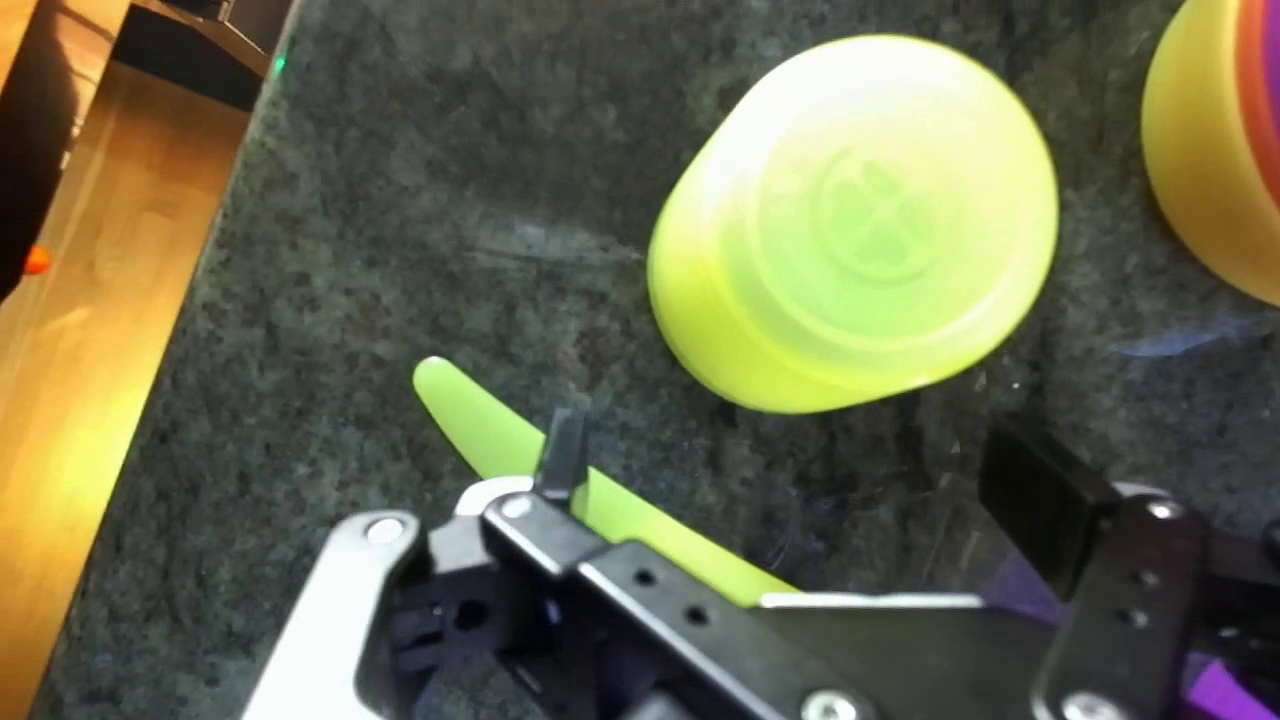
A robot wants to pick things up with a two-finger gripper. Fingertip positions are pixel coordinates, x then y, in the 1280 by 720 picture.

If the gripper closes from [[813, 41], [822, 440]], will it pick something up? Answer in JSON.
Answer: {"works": true}

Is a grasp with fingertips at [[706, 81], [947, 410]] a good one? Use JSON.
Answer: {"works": true}

